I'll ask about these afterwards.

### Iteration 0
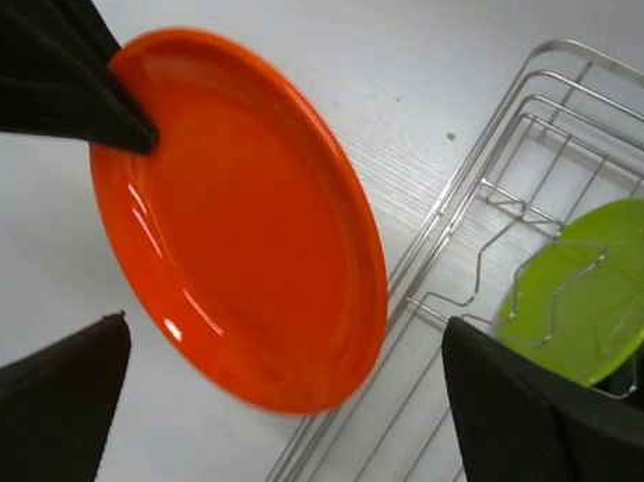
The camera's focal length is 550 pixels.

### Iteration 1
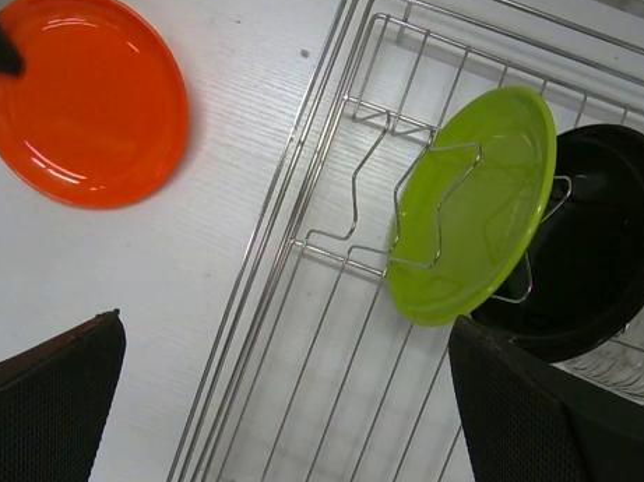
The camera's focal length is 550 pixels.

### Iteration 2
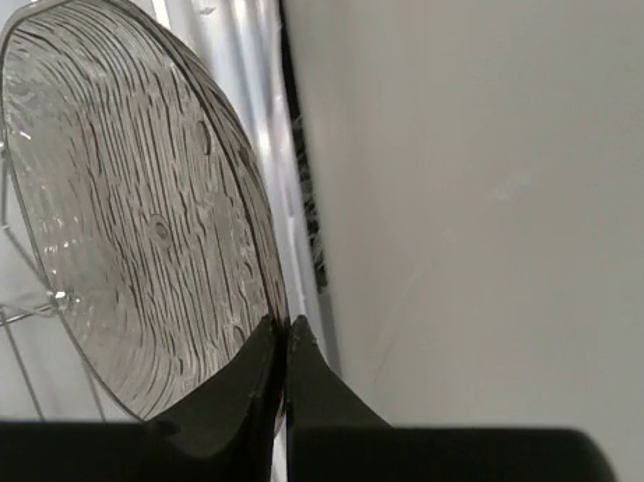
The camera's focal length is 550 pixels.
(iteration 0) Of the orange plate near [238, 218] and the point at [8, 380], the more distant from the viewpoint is the orange plate near [238, 218].

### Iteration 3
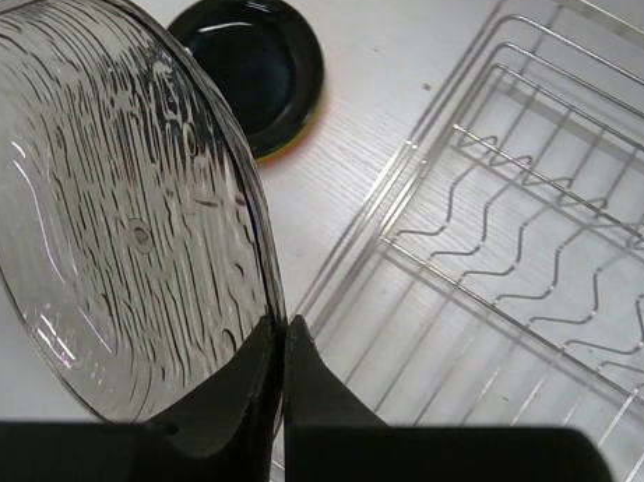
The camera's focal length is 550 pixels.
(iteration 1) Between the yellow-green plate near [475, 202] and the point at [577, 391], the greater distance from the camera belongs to the yellow-green plate near [475, 202].
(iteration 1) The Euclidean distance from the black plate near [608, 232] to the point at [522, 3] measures 0.203 meters.
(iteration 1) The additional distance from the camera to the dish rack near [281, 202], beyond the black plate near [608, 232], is 0.109 meters.
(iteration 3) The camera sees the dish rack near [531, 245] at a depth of 0.449 meters.
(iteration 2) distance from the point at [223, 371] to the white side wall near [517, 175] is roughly 0.256 meters
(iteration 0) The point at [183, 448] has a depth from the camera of 0.462 meters.
